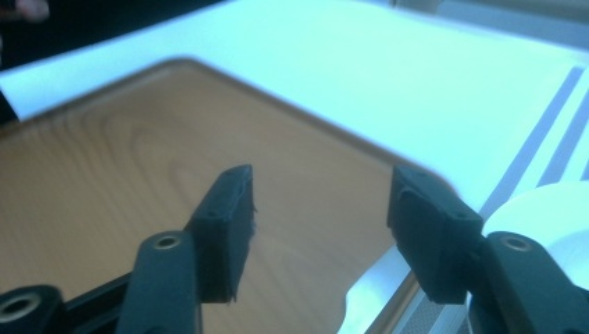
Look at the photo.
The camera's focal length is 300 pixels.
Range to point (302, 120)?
Roughly 29.8 cm.
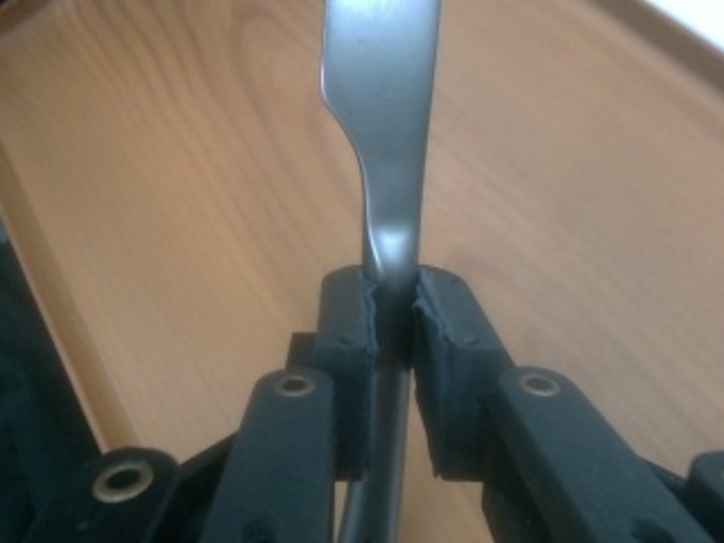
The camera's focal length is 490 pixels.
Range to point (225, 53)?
Roughly 23.6 cm.
